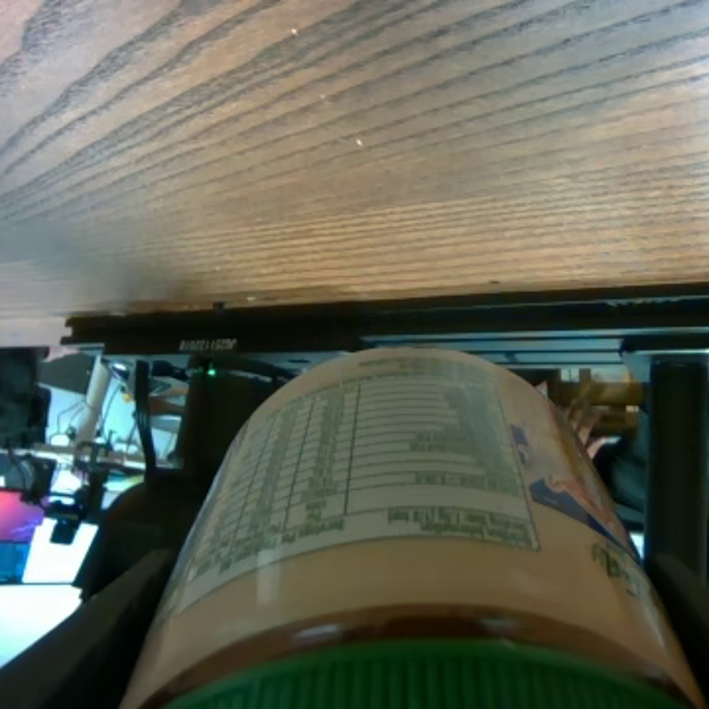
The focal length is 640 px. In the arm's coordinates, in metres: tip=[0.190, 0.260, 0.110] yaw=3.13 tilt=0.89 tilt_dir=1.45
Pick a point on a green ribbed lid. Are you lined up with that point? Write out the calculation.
Green ribbed lid: pixel (394, 672)
Where the gripper would land if it went straight down: above the picture
Offset right in the picture ≈ -0.002 m
Offset up in the picture ≈ 0.036 m, after correcting for the viewing angle (in raw pixels, the point is below the landing spot)
Picture right, in the arm's axes = (cos(yaw), sin(yaw)) = (cos(3.13), sin(3.13)) = (-1.000, 0.012)
Picture up, in the arm's axes = (-sin(yaw), cos(yaw)) = (-0.012, -1.000)
Move = offset right × picture right + offset up × picture up = -0.002 × (-1.000, 0.012) + 0.036 × (-0.012, -1.000) = (0.002, -0.036) m
New position = tip + move = (0.190, 0.260) + (0.002, -0.036) = (0.192, 0.224) m
Length of the move = √(0.002² + (-0.036)²) = 0.036 m
Lined up (within 0.02 m)? 0.036 ≥ 0.02, so no
